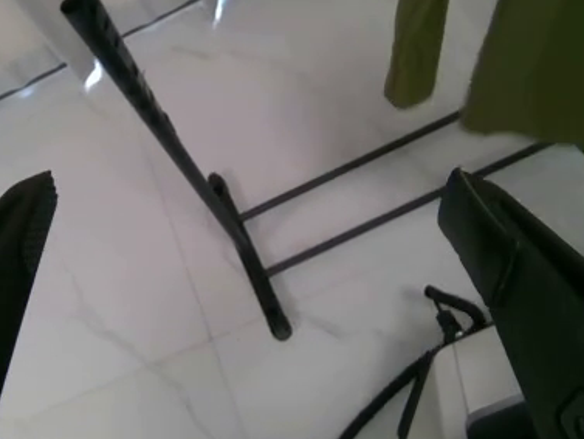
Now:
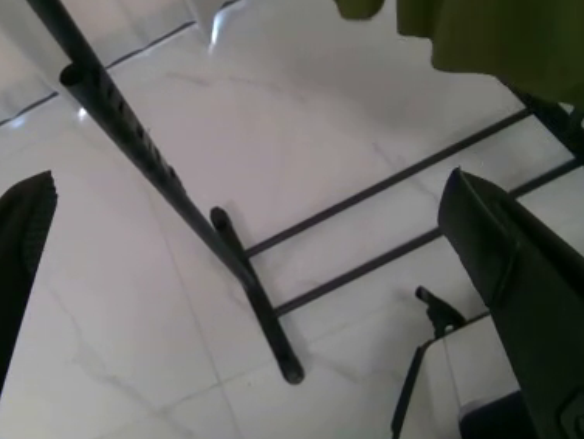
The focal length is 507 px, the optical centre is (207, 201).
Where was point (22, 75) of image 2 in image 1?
[31, 45]
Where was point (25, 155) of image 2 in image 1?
[33, 124]
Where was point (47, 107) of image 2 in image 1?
[55, 78]
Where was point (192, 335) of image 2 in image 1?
[187, 294]
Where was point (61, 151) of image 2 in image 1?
[68, 120]
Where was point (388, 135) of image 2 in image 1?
[381, 108]
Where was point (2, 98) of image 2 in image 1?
[12, 68]
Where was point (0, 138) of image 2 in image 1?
[9, 107]
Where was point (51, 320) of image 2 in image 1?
[53, 278]
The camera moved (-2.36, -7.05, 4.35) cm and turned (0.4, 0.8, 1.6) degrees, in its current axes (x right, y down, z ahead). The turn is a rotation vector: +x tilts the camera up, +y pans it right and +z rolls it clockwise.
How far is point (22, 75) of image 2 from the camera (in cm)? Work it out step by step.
Match in image 1: (31, 45)
Lens distortion: small
With the camera's turn undone = (31, 45) rotated by (-0.4, -0.8, -1.6) degrees = (19, 53)
Disparity in y = 53 - 75 = -22 px
Pixels from centre = 53 - 201 = -148 px
Depth = (focal length * move down - pixels from centre * move ahead) / disparity = (507 * (-7.05) - (-148) * 4.35) / (-22) = (-3574.35 - (-643.8)) / (-22) = -2930.55 / (-22) = 133.2 cm
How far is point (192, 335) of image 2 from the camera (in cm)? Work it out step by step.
Match in image 1: (187, 294)
Lens distortion: small
With the camera's turn undone = (187, 294) rotated by (-0.4, -0.8, -1.6) degrees = (183, 298)
Disparity in y = 298 - 335 = -37 px
Pixels from centre = 298 - 201 = 97 px
Depth = (focal length * move down - pixels from centre * move ahead) / disparity = (507 * (-7.05) - 97 * 4.35) / (-37) = (-3574.35 - 421.95) / (-37) = -3996.3 / (-37) = 108.0 cm
